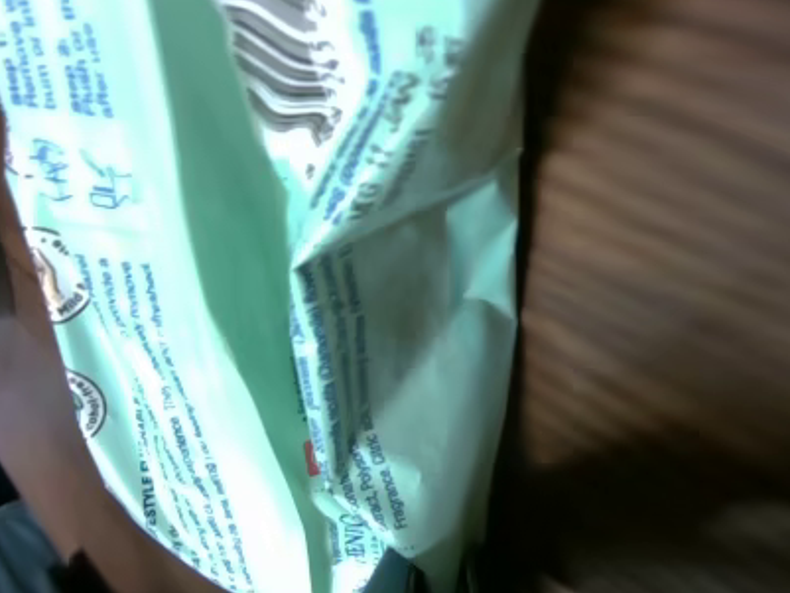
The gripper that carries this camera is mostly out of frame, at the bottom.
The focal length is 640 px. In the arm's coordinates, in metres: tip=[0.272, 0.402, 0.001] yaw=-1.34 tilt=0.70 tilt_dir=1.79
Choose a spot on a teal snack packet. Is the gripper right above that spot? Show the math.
Teal snack packet: at (261, 156)
Where the gripper would land: (486, 536)
Gap right in the image ≈ -0.023 m
Gap up in the image ≈ 0.059 m
Image right, in the arm's axes = (cos(yaw), sin(yaw)) = (cos(-1.34), sin(-1.34)) = (0.229, -0.973)
Image up, in the arm's axes = (-sin(yaw), cos(yaw)) = (0.973, 0.229)
Move = gap right × image right + gap up × image up = -0.023 × (0.229, -0.973) + 0.059 × (0.973, 0.229) = (0.052, 0.036) m
New position = tip + move = (0.272, 0.402) + (0.052, 0.036) = (0.324, 0.438) m
Length of the move = √(0.052² + 0.036²) = 0.063 m
Lined up (within 0.02 m)? 0.063 ≥ 0.02, so no
